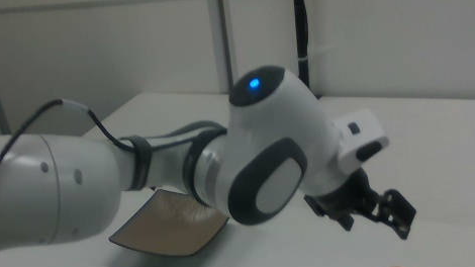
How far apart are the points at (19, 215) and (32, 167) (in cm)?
4.6
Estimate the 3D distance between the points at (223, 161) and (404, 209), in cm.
28.0
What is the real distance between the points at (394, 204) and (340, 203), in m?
0.07
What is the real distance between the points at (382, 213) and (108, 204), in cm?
43.0
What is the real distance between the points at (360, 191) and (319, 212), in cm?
12.4
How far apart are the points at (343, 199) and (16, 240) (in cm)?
43.9
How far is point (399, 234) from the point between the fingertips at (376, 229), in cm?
5.2
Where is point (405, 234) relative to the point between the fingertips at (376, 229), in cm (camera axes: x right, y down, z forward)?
2.6, 0.7, -4.8
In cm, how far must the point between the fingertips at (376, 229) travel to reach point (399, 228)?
5.9
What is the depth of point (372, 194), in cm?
83.1
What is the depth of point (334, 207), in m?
0.82
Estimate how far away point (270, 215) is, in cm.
72.2
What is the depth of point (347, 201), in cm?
81.0
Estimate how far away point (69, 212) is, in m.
0.57
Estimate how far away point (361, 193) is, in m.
0.81
